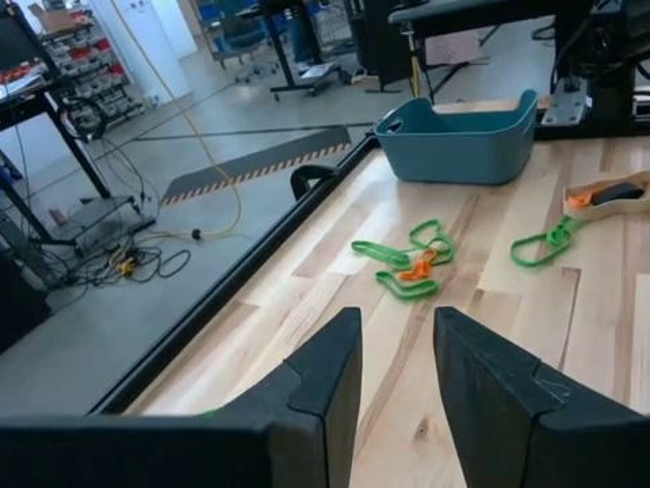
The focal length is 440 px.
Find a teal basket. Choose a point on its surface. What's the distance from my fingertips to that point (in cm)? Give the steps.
Where the fingertips would meet: at (399, 324), depth ≈ 11.0 cm
Teal basket: at (446, 148), depth ≈ 55.3 cm
Ahead = object depth - fingertip depth = 55.3 - 11.0 = 44.3 cm
Right of the fingertips ≈ 10.0 cm
Down from the fingertips ≈ -14.4 cm
Total distance = √(ahead² + right² + down²) = √(44.3² + 10.0² + (-14.4)²) = 47.6 cm
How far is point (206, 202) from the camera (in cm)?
301.8
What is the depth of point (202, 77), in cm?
571.3
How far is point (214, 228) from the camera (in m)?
2.66
